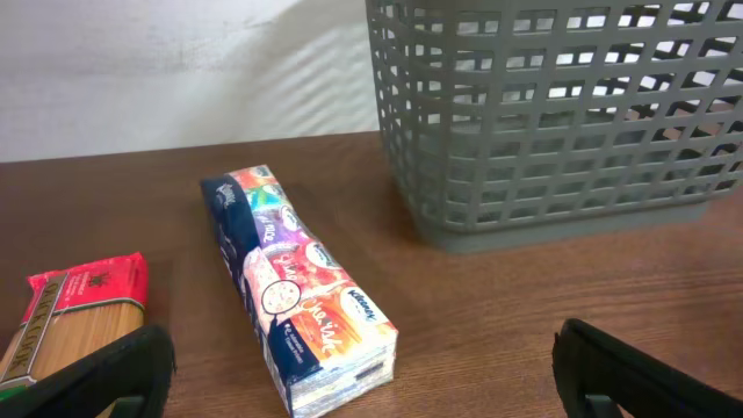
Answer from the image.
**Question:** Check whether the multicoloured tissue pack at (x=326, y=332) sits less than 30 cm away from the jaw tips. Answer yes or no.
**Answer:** yes

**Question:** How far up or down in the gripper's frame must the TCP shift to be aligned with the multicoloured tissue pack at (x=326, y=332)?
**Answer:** down by 9.6 cm

